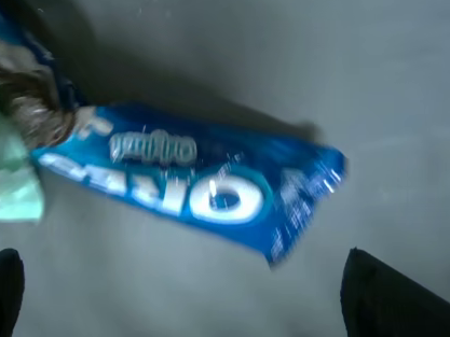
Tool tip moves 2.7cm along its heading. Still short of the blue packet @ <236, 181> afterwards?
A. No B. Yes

B. Yes

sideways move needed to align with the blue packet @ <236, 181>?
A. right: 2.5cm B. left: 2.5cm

A. right: 2.5cm

